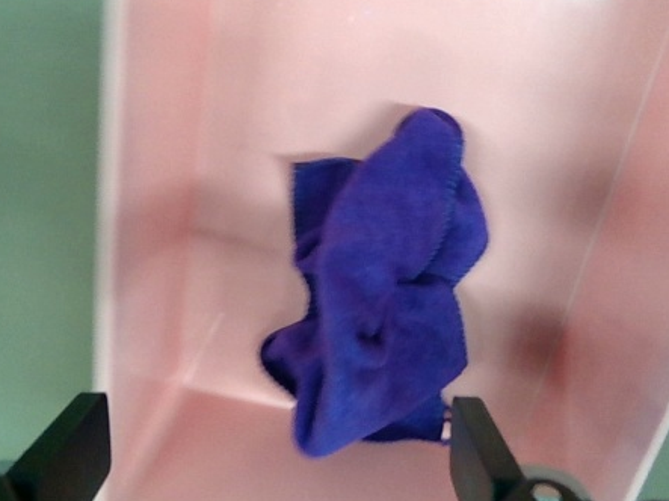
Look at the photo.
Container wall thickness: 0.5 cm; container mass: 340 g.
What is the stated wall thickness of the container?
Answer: 0.5 cm
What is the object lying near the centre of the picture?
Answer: It is a crumpled cloth with stitched edges.
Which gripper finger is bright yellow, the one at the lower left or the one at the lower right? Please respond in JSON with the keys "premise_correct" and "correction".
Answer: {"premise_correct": false, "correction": "Neither gripper finger is bright yellow; both are black."}
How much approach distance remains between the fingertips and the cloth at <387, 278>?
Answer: Approximately 12.0 cm.
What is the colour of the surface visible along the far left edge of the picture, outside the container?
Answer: Muted green
